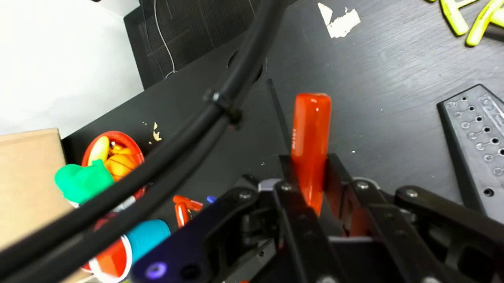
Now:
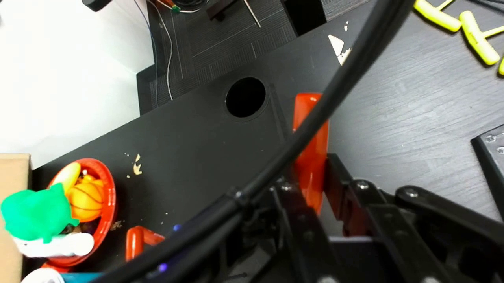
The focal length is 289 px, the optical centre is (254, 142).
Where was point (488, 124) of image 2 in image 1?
[452, 89]
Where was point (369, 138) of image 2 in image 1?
[354, 104]
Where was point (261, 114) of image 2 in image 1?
[261, 84]
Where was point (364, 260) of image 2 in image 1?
on the gripper
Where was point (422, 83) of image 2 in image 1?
[401, 52]
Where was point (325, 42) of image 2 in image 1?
[315, 11]
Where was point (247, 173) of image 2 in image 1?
[252, 136]
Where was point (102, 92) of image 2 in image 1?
[95, 44]
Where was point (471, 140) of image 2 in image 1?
[437, 105]
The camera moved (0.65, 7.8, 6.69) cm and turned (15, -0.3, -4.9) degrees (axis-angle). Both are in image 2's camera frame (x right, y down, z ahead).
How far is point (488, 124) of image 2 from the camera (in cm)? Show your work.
In image 1: (452, 89)
Lens distortion: small
Corrected for the turn = (452, 89) rotated by (-15, 0.3, 4.9) degrees = (454, 182)
Parallax in y = 182 - 124 = 58 px
Pixels from centre = 182 - 142 = 40 px
Depth = (focal length · move down - pixels from centre · move ahead) / parallax = (289 · 7.8 - 40 · 6.69) / 58 = (2254.2 - 267.6) / 58 = 1986.6 / 58 = 34.3 cm
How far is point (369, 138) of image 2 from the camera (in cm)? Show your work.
In image 1: (354, 104)
Lens distortion: small
Corrected for the turn = (354, 104) rotated by (-15, 0.3, 4.9) degrees = (356, 189)
Parallax in y = 189 - 138 = 51 px
Pixels from centre = 189 - 142 = 47 px
Depth = (focal length · move down - pixels from centre · move ahead) / parallax = (289 · 7.8 - 47 · 6.69) / 51 = (2254.2 - 314.43) / 51 = 1939.77 / 51 = 38.0 cm
